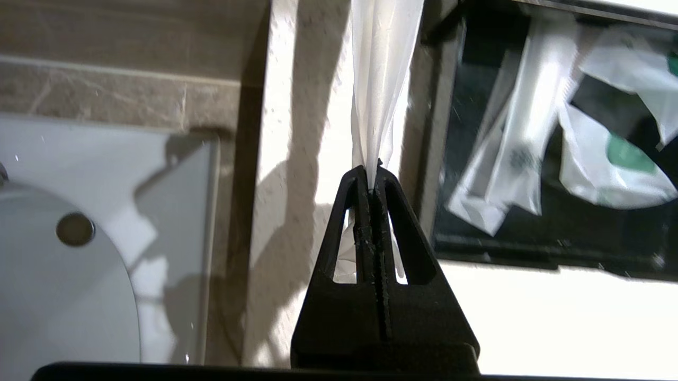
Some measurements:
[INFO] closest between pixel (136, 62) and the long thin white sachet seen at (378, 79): The long thin white sachet seen at (378, 79)
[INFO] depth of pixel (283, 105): 0.230 meters
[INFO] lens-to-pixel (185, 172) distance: 0.452 meters
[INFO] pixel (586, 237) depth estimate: 0.247 meters
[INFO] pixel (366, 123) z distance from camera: 0.130 meters
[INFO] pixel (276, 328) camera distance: 0.235 meters
